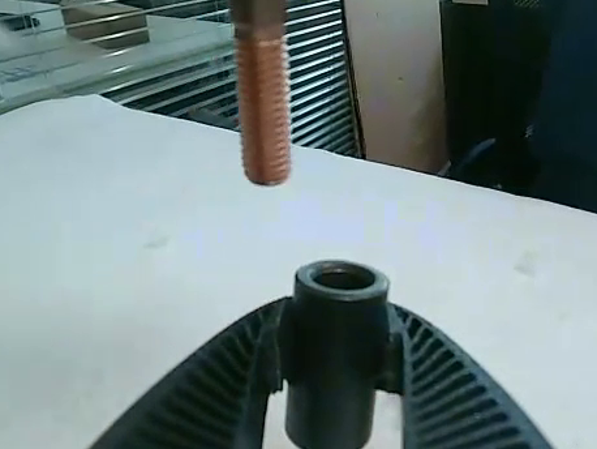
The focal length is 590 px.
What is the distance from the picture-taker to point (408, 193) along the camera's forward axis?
0.484 meters

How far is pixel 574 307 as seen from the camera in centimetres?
34.3

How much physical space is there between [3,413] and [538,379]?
0.264 metres

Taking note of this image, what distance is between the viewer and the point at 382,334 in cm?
12.1

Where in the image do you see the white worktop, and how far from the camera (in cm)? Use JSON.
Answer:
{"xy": [84, 209], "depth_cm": 48.2}

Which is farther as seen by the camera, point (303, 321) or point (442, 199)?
point (442, 199)

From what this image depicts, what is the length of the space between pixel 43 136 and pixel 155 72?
46.9 cm

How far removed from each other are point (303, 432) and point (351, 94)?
1394mm

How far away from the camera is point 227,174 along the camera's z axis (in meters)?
0.532

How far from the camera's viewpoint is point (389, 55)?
59.61 inches

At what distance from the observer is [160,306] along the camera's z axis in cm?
36.2

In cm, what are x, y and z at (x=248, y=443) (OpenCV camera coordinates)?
(-0.8, 3.5, 9.5)

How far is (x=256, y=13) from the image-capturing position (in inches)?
3.93

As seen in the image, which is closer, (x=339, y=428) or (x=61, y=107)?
(x=339, y=428)

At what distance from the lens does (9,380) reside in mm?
314

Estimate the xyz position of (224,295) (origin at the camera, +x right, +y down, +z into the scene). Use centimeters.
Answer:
(-4.5, 4.4, 36.8)

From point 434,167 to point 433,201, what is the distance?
1.437 metres

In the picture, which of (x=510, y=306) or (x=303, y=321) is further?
(x=510, y=306)

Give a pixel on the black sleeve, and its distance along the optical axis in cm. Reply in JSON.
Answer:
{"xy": [339, 354], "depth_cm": 11.9}
